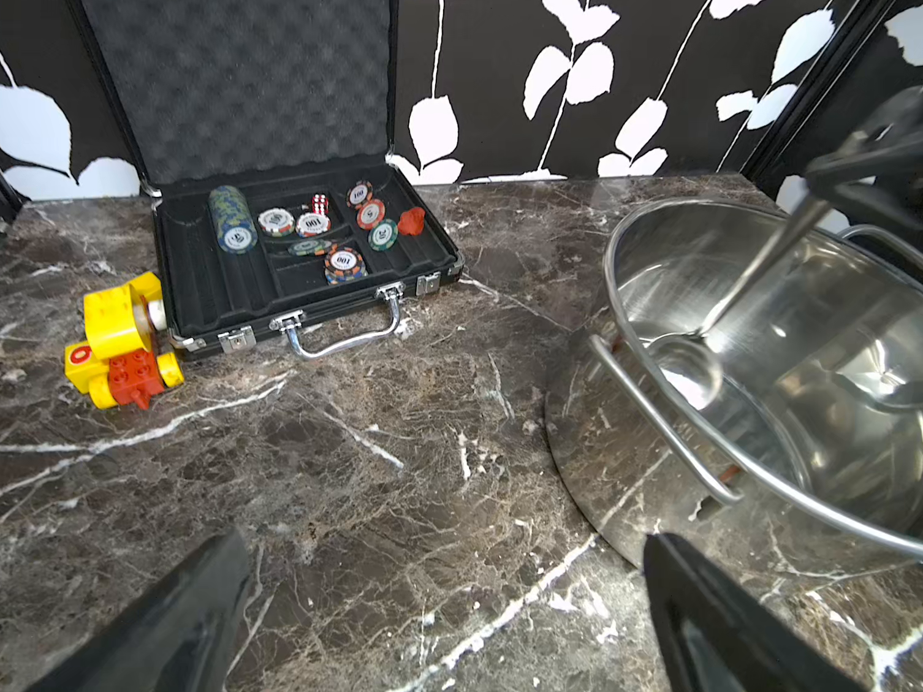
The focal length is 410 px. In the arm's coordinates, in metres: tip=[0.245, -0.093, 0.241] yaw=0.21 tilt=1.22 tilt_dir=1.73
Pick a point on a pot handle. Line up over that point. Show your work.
Pot handle: pixel (720, 490)
Going straight down, the gripper lands at: (394, 662)
Gap right in the image ≈ 0.154 m
Gap up in the image ≈ 0.054 m
Image right, in the arm's axes = (cos(yaw), sin(yaw)) = (cos(0.21), sin(0.21)) = (0.978, 0.208)
Image up, in the arm's axes = (-sin(yaw), cos(yaw)) = (-0.208, 0.978)
Move = gap right · image right + gap up · image up = 0.154 · (0.978, 0.208) + 0.054 · (-0.208, 0.978) = (0.139, 0.085) m
Target = tip + move = (0.245, -0.093) + (0.139, 0.085) = (0.384, -0.008) m
Distance to move = √(0.139² + 0.085²) = 0.163 m
Lined up before moving (within 0.02 m)? 0.163 ≥ 0.02, so no
